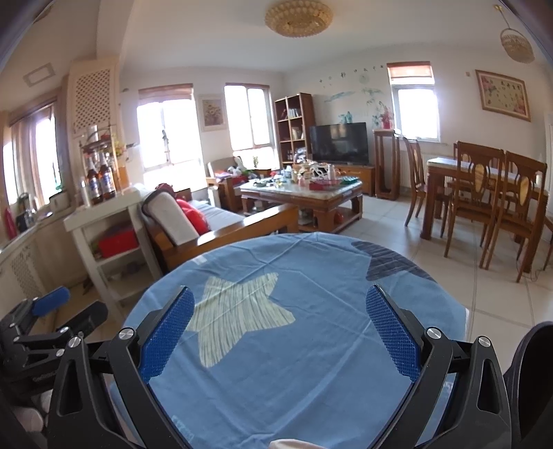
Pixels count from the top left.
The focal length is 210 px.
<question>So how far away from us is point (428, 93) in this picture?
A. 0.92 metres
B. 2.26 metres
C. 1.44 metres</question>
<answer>B</answer>
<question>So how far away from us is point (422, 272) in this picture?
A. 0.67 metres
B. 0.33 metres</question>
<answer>B</answer>
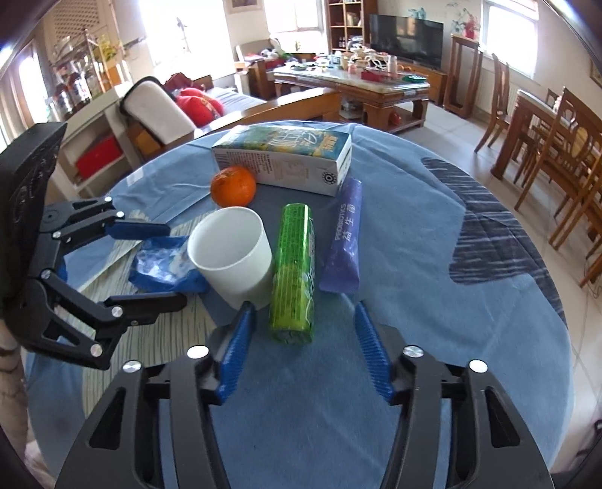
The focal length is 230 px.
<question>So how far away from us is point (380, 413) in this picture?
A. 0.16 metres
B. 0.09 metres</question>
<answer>B</answer>
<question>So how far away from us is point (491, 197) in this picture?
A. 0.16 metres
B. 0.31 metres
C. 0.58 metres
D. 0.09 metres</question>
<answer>A</answer>
